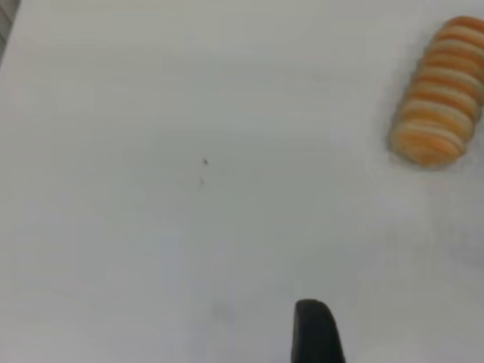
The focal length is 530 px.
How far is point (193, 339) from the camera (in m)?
0.43
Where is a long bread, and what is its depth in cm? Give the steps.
Pixel: (443, 91)
Edge pixels: (418, 165), (475, 18)
Size in the image = sqrt((475 - 418)^2 + (165 - 18)^2) = 158 px
True size ≈ 14.5 cm
Depth = focal length * true size / size in the image = 530 * 14.5 / 158 = 48.6 cm
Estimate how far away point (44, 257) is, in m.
0.46
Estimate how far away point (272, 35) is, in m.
0.53
